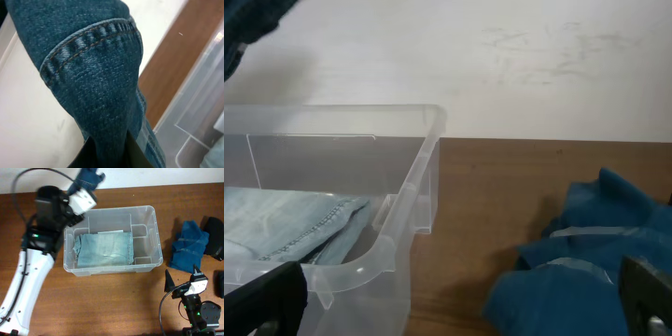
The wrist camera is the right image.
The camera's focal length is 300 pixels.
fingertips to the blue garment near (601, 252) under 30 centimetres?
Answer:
yes
